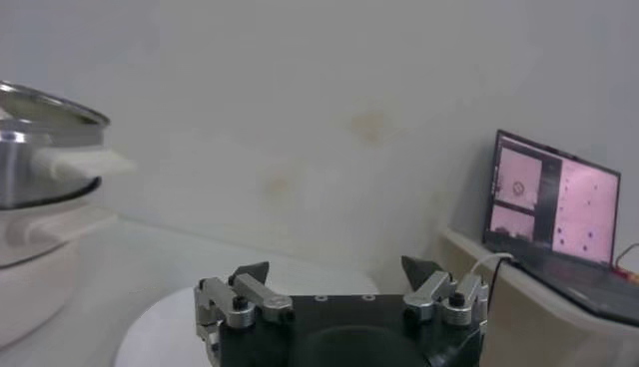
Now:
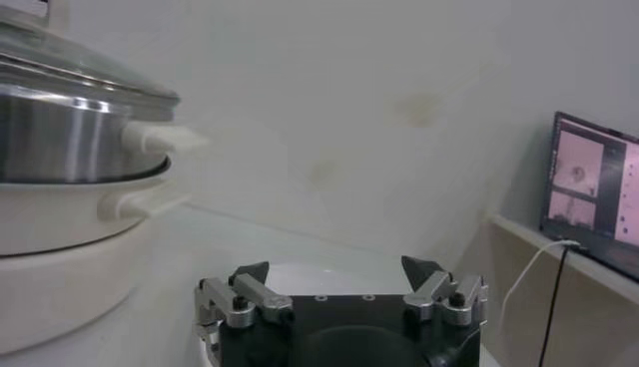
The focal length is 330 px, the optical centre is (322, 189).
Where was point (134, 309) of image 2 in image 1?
[58, 330]
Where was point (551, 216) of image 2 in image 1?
[493, 229]
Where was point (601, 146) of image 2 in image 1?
[539, 162]
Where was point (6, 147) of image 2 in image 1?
out of view
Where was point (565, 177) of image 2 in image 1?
[506, 191]
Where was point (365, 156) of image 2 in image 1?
[317, 172]
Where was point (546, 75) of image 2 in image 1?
[488, 95]
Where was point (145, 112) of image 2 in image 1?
[60, 139]
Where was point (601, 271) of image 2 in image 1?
[526, 282]
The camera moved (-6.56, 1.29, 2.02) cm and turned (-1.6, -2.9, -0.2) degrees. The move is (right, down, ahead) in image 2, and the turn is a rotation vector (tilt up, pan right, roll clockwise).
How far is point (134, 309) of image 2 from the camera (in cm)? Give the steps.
Match in image 1: (58, 330)
Lens distortion: small
With the camera's turn undone = (58, 330) rotated by (1.6, 2.9, 0.2) degrees = (87, 313)
Shift in x = 87 − 134 = -47 px
Pixels from centre = 87 − 322 = -235 px
Depth = (focal length × move right − pixels from centre × move ahead) / shift = (330 × (-6.56) − (-235) × 2.02) / (-47) = (-2164.8 − (-474.7)) / (-47) = -1690.1 / (-47) = 36.0 cm
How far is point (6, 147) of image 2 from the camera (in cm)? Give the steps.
Match in image 1: out of view, so can't triangulate
Depth ≈ 20.7 cm
